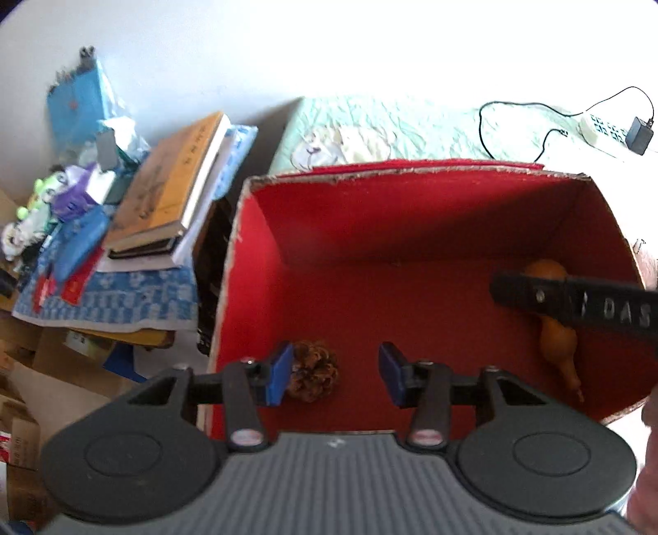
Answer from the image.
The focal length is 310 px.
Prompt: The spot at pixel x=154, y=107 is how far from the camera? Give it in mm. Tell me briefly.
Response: Maybe 608 mm.

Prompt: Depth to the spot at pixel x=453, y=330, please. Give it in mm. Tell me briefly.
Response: Looks like 280 mm.

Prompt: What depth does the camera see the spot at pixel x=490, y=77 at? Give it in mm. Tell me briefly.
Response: Its depth is about 433 mm.

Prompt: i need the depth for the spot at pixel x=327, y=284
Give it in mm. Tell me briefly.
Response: About 320 mm.

